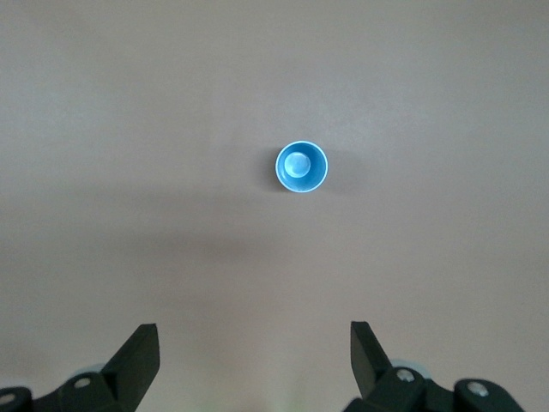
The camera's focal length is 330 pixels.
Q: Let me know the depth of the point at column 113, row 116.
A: Roughly 59.8 centimetres.
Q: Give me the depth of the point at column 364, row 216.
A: Roughly 62.2 centimetres.
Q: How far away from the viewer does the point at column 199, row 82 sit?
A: Roughly 58.6 centimetres.
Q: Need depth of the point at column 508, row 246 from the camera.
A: Roughly 62.6 centimetres.
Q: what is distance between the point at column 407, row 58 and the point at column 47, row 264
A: Roughly 77.5 centimetres.
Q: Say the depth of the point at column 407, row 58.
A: Roughly 57.4 centimetres.
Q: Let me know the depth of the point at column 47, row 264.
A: Roughly 64.5 centimetres.
